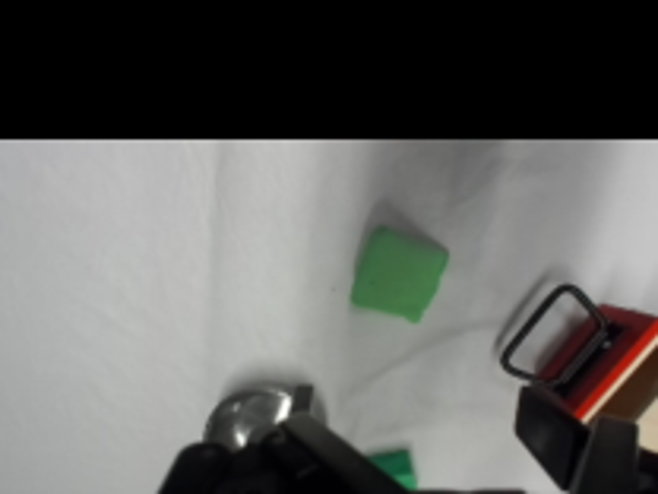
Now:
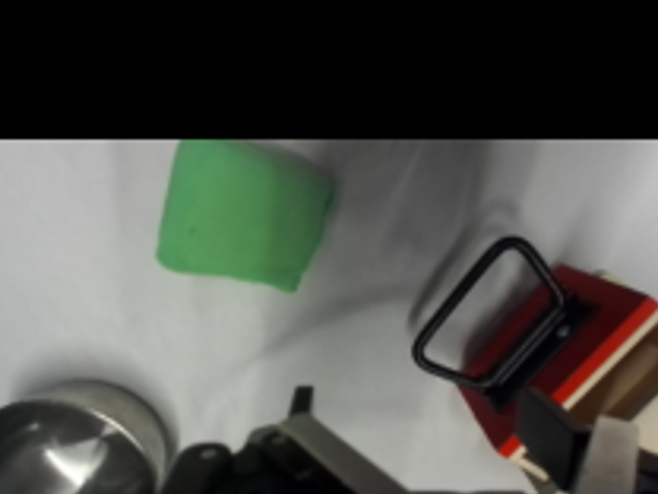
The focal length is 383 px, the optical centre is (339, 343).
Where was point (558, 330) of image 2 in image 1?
[603, 344]
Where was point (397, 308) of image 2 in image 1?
[486, 334]
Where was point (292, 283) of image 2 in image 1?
[417, 317]
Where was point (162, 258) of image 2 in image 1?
[354, 298]
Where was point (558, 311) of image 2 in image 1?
[602, 332]
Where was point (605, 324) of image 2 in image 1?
[636, 338]
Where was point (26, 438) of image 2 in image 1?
[231, 420]
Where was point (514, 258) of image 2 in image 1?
[569, 298]
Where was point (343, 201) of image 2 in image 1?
[451, 264]
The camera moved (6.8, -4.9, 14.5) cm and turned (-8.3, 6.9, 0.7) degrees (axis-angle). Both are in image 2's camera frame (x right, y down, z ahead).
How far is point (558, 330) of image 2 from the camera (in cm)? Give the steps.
Match in image 1: (603, 344)
Lens distortion: small
With the camera's turn undone = (603, 344) rotated by (8.3, -6.9, -0.7) degrees = (542, 287)
Disparity in y = 287 - 330 = -43 px
Pixels from centre = 287 - 343 = -56 px
Depth = (focal length × move down - pixels from centre × move ahead) / disparity = (383 × (-4.9) - (-56) × 14.5) / (-43) = (-1876.7 - (-812)) / (-43) = -1064.7 / (-43) = 24.8 cm
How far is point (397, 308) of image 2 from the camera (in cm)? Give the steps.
Match in image 1: (486, 334)
Lens distortion: small
With the camera's turn undone = (486, 334) rotated by (8.3, -6.9, -0.7) degrees = (436, 278)
Disparity in x = 436 - 397 = 39 px
Pixels from centre = 436 - 339 = 97 px
Depth = (focal length × move right - pixels from centre × move ahead) / disparity = (383 × 6.8 - 97 × 14.5) / 39 = (2604.4 - 1406.5) / 39 = 1197.9 / 39 = 30.7 cm
